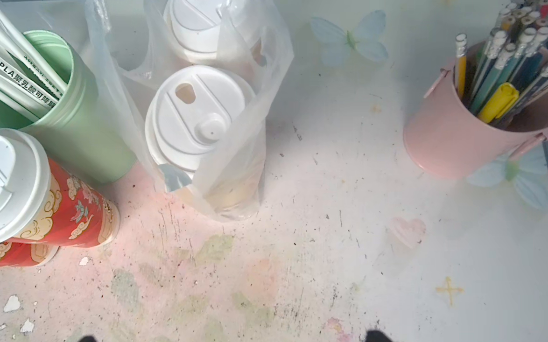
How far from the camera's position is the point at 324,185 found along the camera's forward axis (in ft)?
1.335

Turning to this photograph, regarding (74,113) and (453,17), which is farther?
(453,17)

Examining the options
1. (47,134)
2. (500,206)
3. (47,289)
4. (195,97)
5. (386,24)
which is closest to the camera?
(195,97)

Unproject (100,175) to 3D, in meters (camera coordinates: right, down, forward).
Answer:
(-0.223, 0.005, 0.374)

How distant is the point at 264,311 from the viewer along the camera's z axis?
1.182 ft

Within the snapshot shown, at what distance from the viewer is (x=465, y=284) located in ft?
1.239

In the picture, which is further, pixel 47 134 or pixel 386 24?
pixel 386 24

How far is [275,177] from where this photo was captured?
408 millimetres

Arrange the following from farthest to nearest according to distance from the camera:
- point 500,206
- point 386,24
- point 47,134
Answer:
point 386,24, point 500,206, point 47,134

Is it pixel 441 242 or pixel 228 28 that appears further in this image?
pixel 441 242

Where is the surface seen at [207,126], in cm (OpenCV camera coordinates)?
(-5.1, -3.1, 23.1)

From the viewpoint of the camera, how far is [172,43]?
244 mm

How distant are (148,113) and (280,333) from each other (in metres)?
0.263

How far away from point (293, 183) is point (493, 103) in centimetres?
20.4

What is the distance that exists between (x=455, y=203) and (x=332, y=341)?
0.206 metres

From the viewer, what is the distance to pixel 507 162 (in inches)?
16.61

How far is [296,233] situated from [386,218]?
0.347 feet

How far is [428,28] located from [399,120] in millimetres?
143

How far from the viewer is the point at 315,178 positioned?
1.343 feet

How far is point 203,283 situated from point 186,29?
26.2 cm

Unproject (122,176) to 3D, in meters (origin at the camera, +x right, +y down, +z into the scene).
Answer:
(-0.208, 0.007, 0.403)

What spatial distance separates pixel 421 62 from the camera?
1.521 feet

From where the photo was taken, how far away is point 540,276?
38.3cm
